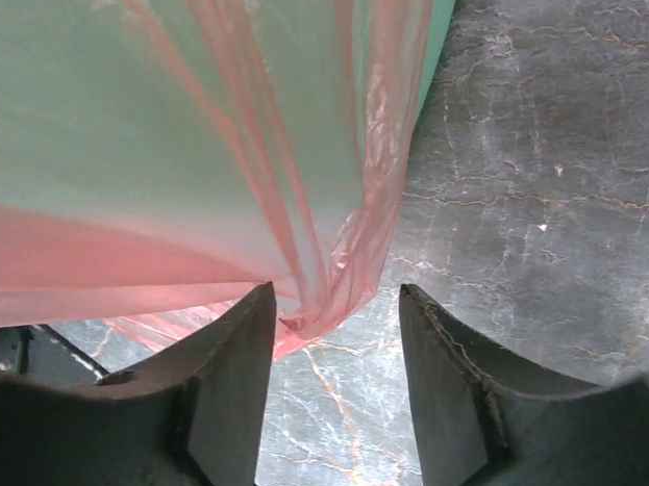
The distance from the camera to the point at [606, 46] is 17.1 cm.
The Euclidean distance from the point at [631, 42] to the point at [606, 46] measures 0.8 cm.
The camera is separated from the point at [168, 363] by 8.3 cm.
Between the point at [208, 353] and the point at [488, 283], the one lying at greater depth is the point at [488, 283].
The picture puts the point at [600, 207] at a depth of 17.3 cm.
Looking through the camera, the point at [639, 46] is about 16.5 cm away.
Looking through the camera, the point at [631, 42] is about 16.6 cm away.
